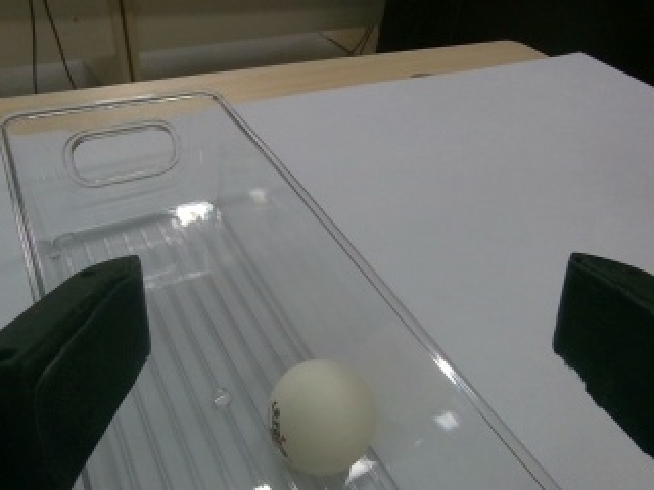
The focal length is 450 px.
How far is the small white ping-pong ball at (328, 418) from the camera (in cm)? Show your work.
Real size ≈ 3.7 cm
Opposite edges: (270, 418), (375, 418)
Size in pixels = 375 − 270 = 105 px
Depth = focal length × real size ÷ size in pixels = 450 × 3.7 ÷ 105 = 15.9 cm
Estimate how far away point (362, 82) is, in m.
0.479
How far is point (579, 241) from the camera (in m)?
0.301
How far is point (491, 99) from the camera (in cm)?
44.3
